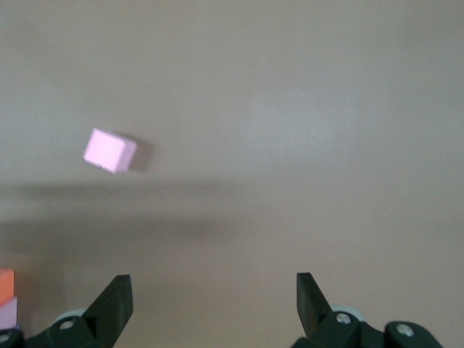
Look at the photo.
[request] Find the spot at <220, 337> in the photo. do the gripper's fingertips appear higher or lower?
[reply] Higher
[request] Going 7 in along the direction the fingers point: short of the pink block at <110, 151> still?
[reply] Yes
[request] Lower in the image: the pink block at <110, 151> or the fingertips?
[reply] The fingertips
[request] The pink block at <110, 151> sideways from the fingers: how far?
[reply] Left: 210 mm
